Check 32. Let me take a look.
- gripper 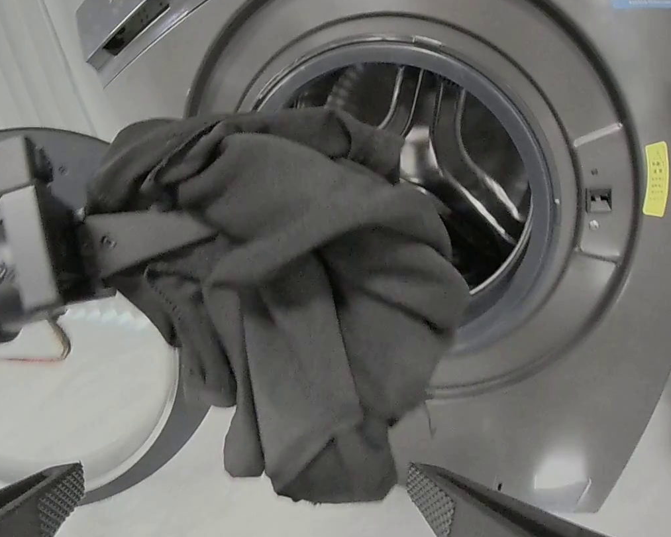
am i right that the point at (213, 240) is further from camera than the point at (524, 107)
No.
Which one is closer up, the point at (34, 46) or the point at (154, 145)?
Comparing the point at (34, 46) and the point at (154, 145), the smaller distance from the camera belongs to the point at (154, 145).
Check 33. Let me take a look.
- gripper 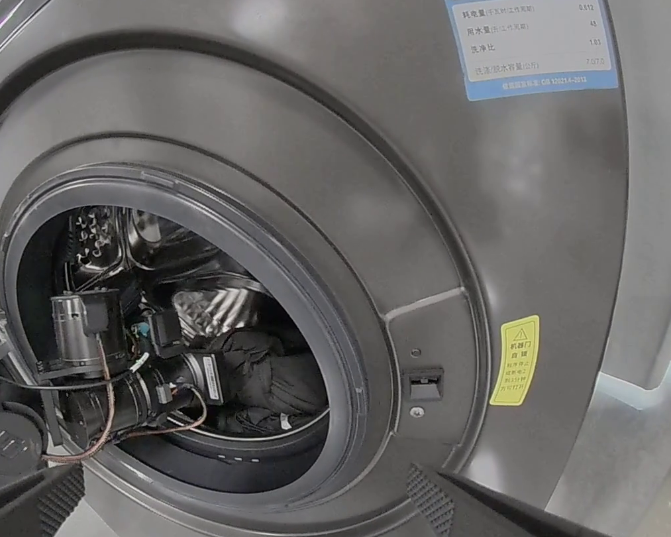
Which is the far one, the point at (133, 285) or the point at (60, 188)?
Checking the point at (133, 285) against the point at (60, 188), the farther from the camera turns out to be the point at (133, 285).
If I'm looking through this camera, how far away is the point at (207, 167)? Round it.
The point at (207, 167) has a depth from the camera of 16cm.
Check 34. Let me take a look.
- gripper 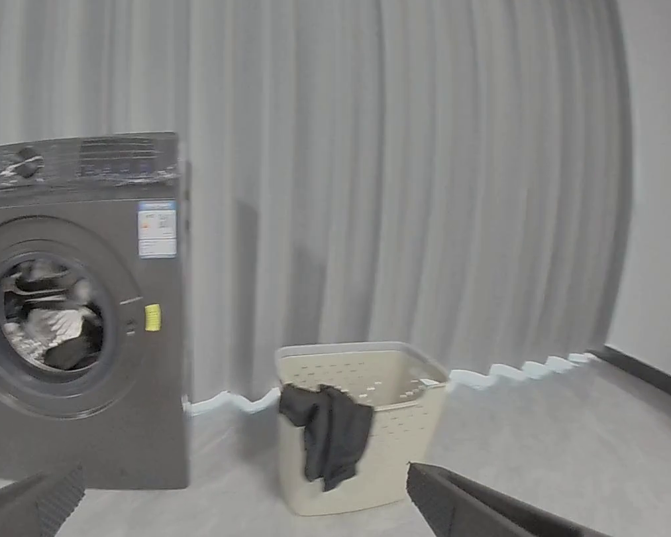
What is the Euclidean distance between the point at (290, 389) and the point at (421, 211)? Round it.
As the crow flies, the point at (290, 389) to the point at (421, 211) is 83cm.
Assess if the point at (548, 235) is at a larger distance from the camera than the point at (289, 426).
Yes.
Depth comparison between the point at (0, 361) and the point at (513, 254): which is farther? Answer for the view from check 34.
Checking the point at (0, 361) against the point at (513, 254), the farther from the camera turns out to be the point at (513, 254).
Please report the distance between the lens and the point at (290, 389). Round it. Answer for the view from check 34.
The range from the camera to the point at (290, 389) is 65cm.
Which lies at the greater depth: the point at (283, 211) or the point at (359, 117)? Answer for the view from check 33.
Comparing the point at (359, 117) and the point at (283, 211), the more distant object is the point at (283, 211).
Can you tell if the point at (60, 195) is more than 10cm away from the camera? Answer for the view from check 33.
Yes.
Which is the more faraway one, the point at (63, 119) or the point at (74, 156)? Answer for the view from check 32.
Out of the point at (63, 119) and the point at (74, 156), the one further from the camera is the point at (63, 119).
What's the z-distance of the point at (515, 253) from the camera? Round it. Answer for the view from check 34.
From the lens, the point at (515, 253) is about 142cm away.
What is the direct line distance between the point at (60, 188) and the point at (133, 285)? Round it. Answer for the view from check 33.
Straight-line distance, the point at (60, 188) to the point at (133, 285): 39cm.
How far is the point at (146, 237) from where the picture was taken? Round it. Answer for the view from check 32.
The depth of the point at (146, 237) is 14cm.
